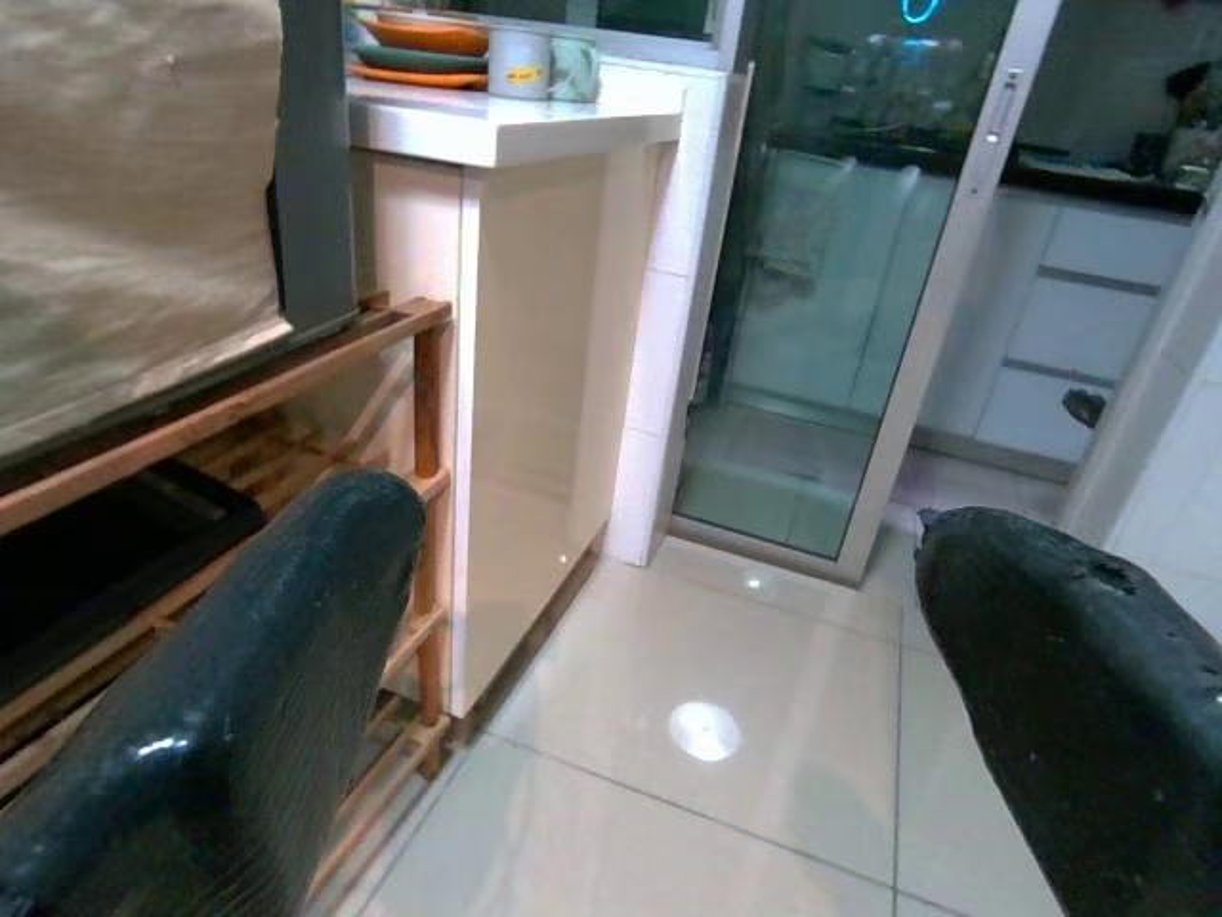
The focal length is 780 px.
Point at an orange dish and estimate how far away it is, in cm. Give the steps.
Pixel: (451, 39)
Edges: (372, 33), (488, 42)
Apparent size = √((488 − 372)² + (42 − 33)²) = 116 px
Real size ≈ 14.6 cm
Distance from the camera = focal length × real size / apparent size = 780 × 14.6 / 116 = 98.2 cm
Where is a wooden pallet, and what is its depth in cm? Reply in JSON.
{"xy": [277, 457], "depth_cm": 79.3}
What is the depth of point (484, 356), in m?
0.768
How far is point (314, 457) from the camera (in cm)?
80.3
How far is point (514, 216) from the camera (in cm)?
74.8
